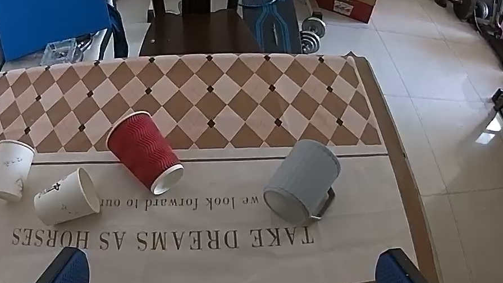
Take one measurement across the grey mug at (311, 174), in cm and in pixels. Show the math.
Physical size ≈ 12.7 cm
Endpoints: (280, 218), (329, 149)
Apparent size = √((329 − 280)² + (218 − 149)²) = 85 px
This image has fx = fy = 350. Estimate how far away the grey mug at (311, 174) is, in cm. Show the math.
Distance from the camera = focal length × physical size / apparent size = 350 × 12.7 / 85 = 52.3 cm
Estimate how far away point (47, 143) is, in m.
0.587
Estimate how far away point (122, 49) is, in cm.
138.6
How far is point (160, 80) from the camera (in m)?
0.677
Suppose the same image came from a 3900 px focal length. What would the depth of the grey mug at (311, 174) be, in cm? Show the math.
Distance from the camera = focal length × physical size / apparent size = 3900 × 12.7 / 85 = 582.7 cm
